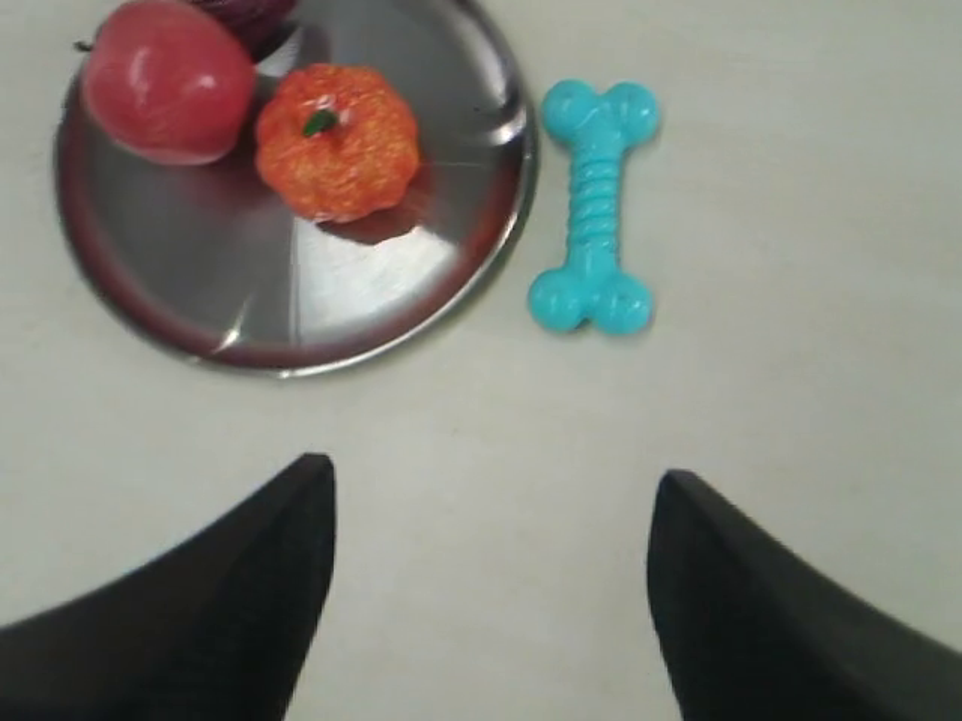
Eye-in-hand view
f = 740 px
Tell me whether the turquoise bone is above or below the gripper axis in the wrist view, and how far. Answer in centimetres. Tell me briefly.
A correction of 0.3 centimeters up.
Give the horizontal offset in the image from the fingertips to the plate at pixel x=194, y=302. Answer in centimetres. Reply in plain English.
15.1 centimeters to the left to line up with the plate.
You're trying to reach the turquoise bone. Move left or right? Tell me briefly.
I'm going with right.
